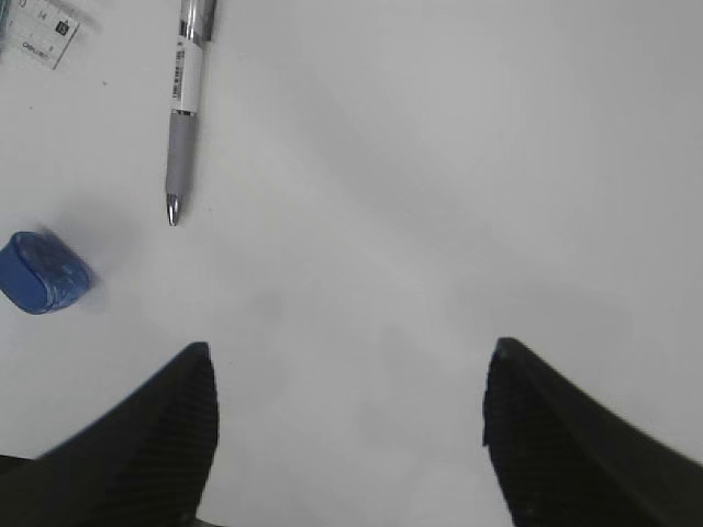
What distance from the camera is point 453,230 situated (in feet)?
0.920

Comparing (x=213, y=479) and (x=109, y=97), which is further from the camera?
(x=213, y=479)

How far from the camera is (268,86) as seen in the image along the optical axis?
265 millimetres

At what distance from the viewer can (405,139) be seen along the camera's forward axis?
0.272 metres

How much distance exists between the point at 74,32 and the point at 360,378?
0.723 feet

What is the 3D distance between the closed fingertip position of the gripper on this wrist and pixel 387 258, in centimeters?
16.3

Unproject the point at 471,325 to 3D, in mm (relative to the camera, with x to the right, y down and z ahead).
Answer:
(63, 44, 290)

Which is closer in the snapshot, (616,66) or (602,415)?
(602,415)

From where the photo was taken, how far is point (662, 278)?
0.947 feet

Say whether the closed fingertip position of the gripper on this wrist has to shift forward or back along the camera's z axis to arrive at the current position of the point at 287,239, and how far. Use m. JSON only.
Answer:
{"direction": "forward", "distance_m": 0.157}

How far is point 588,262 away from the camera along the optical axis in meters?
0.286

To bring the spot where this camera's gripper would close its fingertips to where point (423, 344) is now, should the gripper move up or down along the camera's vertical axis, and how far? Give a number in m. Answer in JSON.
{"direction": "down", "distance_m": 0.029}

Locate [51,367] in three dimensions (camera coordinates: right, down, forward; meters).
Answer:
(-0.159, 0.065, 0.285)

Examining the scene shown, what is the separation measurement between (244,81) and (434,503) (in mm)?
250

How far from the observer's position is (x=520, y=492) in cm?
10.0

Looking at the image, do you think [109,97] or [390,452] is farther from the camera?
[390,452]

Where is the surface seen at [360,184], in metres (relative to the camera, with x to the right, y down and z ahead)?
(0.004, -0.030, 0.275)

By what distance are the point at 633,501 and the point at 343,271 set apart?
0.731 feet

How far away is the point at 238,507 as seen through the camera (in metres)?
0.303

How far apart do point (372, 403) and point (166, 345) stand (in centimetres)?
11.5

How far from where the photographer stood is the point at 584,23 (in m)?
0.265

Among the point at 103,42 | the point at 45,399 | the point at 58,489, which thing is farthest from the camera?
the point at 45,399

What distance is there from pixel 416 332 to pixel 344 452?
0.079 metres

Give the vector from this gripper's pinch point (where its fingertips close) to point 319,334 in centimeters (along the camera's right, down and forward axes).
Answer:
(-1.7, 2.3, 16.6)

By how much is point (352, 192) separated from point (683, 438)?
233mm

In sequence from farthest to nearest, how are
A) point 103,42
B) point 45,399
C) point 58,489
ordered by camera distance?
1. point 45,399
2. point 103,42
3. point 58,489

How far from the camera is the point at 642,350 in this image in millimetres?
295
